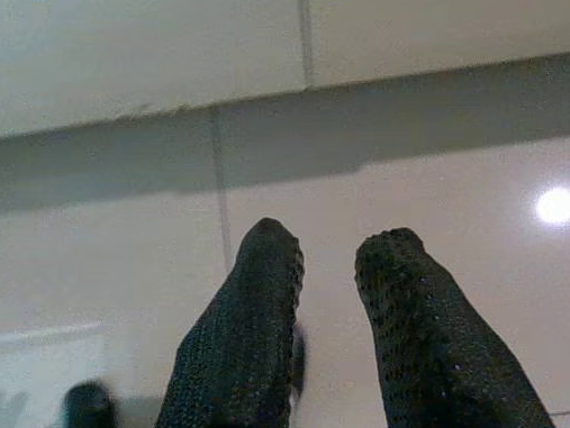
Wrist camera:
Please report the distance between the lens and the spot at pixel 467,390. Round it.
Roughly 2 inches.
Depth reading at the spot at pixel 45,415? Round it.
Roughly 27 inches.
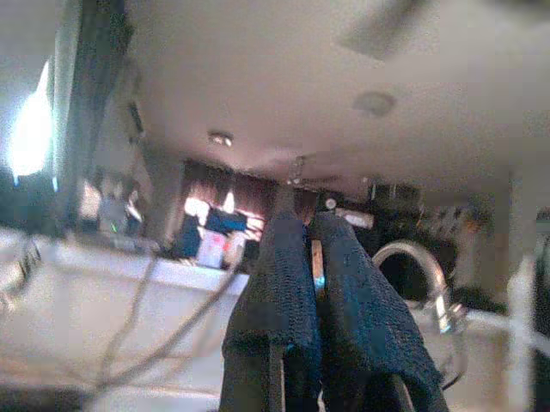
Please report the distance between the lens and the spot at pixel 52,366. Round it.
Roughly 20 inches.
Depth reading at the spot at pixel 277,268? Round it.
Roughly 3 inches.
